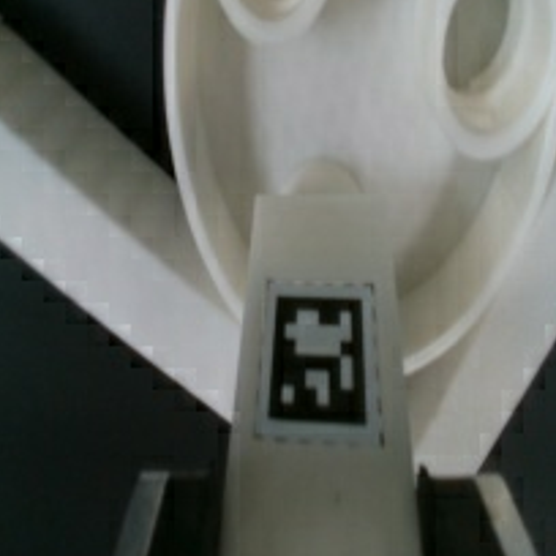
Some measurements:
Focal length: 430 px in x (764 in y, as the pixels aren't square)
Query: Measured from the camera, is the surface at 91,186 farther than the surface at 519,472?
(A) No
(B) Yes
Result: A
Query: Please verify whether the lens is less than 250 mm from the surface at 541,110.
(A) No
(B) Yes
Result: B
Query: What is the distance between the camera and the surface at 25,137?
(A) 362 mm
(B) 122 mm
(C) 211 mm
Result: B
